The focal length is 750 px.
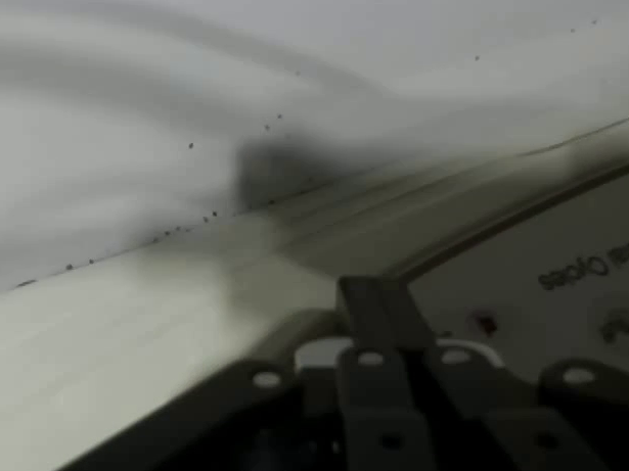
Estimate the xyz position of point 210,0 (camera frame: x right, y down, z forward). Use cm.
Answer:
(-2.5, -5.5, 17.4)

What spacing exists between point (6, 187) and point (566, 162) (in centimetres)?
15.4

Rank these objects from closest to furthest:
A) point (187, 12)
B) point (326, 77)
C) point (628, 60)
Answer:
point (187, 12) < point (326, 77) < point (628, 60)

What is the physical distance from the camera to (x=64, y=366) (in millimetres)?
176

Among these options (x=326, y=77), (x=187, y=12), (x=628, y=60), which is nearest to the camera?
(x=187, y=12)

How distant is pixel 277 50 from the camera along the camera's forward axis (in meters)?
0.187

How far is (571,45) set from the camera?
8.80 inches

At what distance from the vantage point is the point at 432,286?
7.69 inches

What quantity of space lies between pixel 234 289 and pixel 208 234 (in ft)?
0.061

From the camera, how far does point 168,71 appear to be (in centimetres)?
17.8

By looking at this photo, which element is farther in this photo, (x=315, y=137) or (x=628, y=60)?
(x=628, y=60)

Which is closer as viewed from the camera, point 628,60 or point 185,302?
point 185,302

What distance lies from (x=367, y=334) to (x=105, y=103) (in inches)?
3.34

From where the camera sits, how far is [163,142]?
18.6 centimetres

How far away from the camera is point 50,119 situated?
0.171 meters

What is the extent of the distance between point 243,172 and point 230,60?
3.1 centimetres

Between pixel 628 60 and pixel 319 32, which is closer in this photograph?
pixel 319 32

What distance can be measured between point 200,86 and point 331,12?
0.123ft

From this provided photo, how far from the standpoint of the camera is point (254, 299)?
19.2 cm

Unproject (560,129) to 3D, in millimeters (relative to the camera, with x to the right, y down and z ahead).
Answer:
(73, -32, 232)

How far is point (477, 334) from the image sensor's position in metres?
0.188

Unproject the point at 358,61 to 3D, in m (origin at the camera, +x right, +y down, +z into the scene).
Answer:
(0.011, -0.045, 0.198)

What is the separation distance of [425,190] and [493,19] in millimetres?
49
